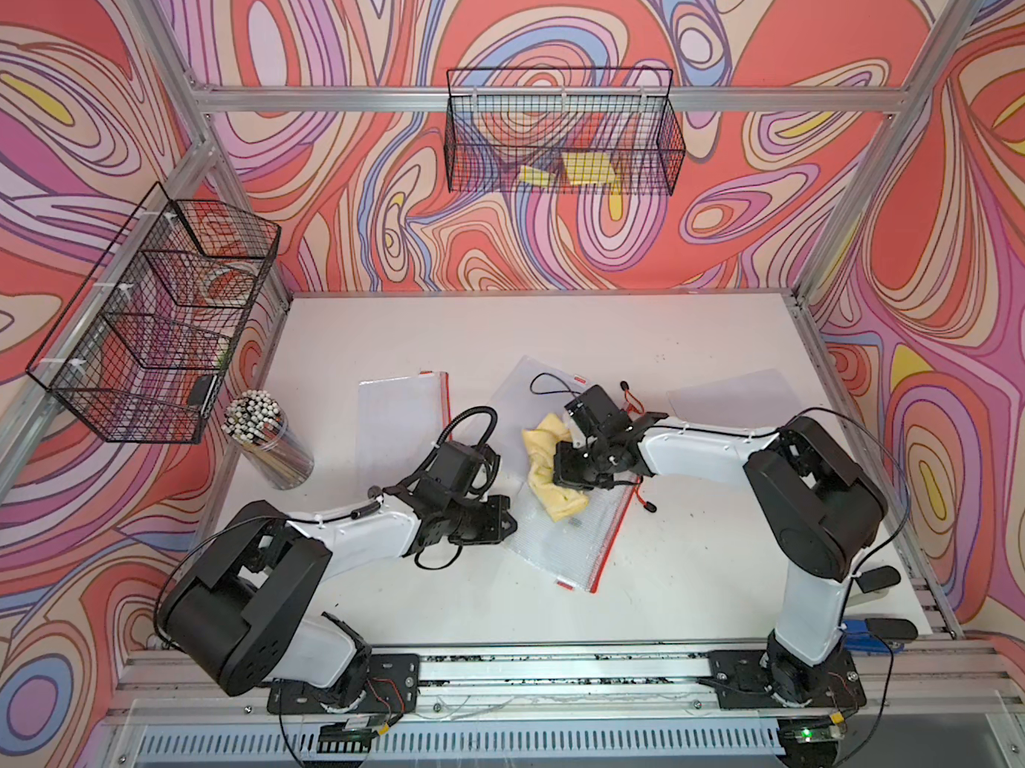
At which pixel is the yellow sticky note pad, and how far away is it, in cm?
(583, 166), 91.5 cm
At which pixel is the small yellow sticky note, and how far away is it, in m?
(534, 175), 0.839 m
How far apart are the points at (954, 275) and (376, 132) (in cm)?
97.5
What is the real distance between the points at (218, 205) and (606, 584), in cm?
83.2
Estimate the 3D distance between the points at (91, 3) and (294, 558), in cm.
78.2
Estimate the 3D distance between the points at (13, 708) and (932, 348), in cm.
131.4
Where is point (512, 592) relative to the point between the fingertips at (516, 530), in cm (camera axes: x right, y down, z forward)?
-0.5, 8.1, -4.0
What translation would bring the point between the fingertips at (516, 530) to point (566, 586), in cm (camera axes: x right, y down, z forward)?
7.8, 7.1, -4.3
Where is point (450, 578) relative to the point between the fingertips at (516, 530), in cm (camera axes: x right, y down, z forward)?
-10.3, 6.4, -3.1
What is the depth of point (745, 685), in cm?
74.0
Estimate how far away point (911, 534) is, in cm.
93.3
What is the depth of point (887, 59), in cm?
88.9
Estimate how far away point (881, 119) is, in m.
0.947
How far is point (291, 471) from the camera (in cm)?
90.9
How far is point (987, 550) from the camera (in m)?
0.780
